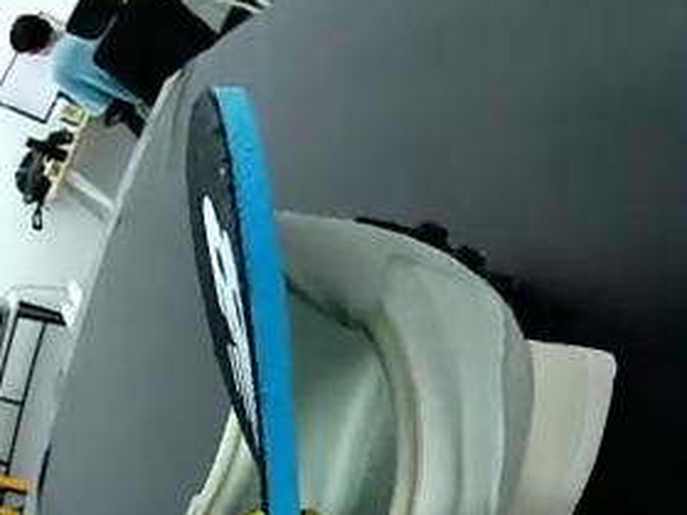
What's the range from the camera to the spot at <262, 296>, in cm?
8.7 cm
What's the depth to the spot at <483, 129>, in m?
0.238 m
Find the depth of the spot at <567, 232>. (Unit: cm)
18.6 cm
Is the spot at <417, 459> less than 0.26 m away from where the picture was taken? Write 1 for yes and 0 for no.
1
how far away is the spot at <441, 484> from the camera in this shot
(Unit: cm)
11.4 cm
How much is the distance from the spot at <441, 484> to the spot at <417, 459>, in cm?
0.9 cm
